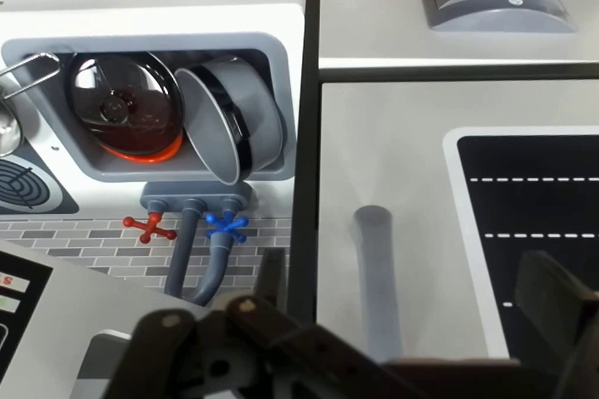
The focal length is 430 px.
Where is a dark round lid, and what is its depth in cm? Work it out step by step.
Location: (122, 89)
Opposite edges: (70, 104), (182, 103)
Size in pixels = sqrt((182 - 70)^2 + (104 - 103)^2) = 112 px
Actual size ≈ 11.1 cm
Depth = focal length * actual size / size in pixels = 430 * 11.1 / 112 = 42.6 cm
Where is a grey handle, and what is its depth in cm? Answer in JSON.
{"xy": [49, 56], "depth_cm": 35.7}
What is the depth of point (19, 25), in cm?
36.6
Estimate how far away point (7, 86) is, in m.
0.408
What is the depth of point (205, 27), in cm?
35.9
